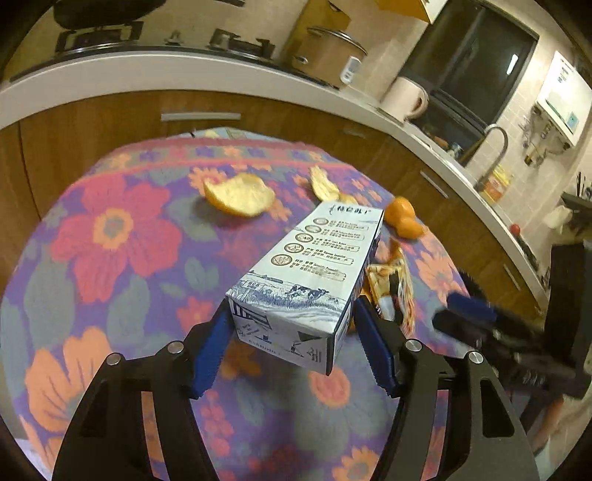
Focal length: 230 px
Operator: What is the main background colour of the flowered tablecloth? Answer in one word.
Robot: Purple
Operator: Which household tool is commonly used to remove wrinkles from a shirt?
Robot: A clothes iron
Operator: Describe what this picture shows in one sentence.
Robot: A black gripper with blue pads holds a printed carton over a table with a floral cloth, with peel pieces nearby and a curved kitchen counter behind.
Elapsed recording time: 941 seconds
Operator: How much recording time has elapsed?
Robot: 941 seconds
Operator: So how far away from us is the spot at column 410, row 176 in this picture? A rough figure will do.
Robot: Around 794 millimeters
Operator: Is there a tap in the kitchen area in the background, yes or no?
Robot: Yes, there is a tap.
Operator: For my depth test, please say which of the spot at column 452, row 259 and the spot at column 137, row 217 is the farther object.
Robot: The spot at column 452, row 259
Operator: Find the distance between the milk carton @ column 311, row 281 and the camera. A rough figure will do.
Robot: Around 108 millimeters
